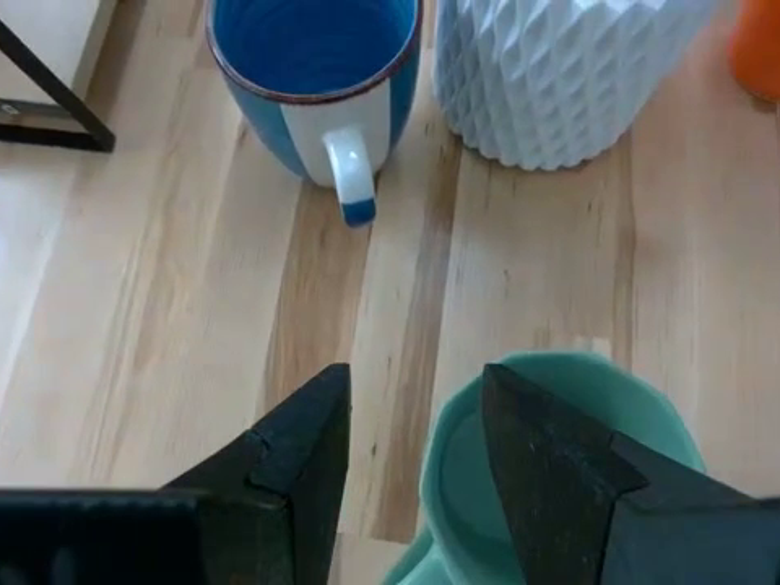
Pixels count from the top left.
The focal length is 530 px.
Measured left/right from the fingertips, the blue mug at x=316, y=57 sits 4.1 centimeters left.
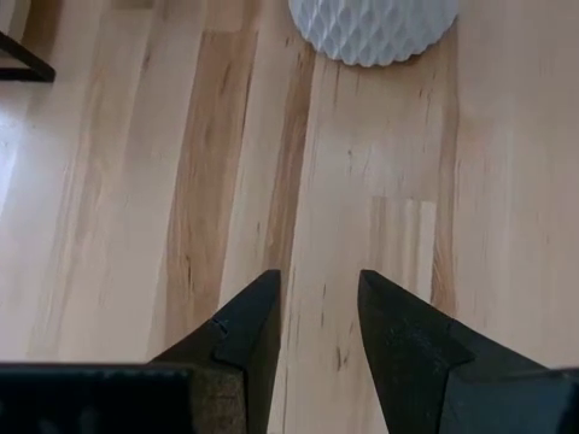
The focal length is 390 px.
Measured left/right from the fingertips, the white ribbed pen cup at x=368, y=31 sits 3.5 centimeters right.
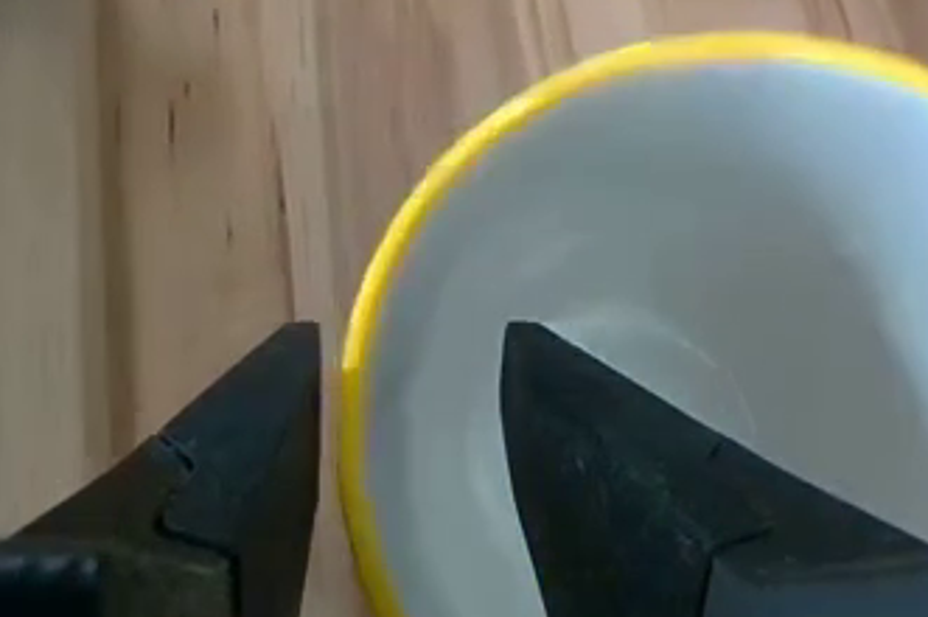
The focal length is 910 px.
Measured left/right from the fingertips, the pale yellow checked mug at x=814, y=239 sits 4.7 centimeters right.
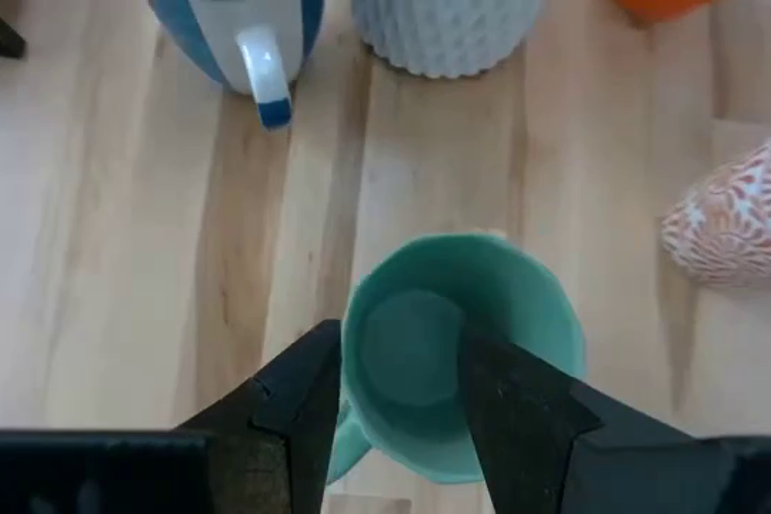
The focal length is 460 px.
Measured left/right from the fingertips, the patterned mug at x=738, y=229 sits 16.9 centimeters right.
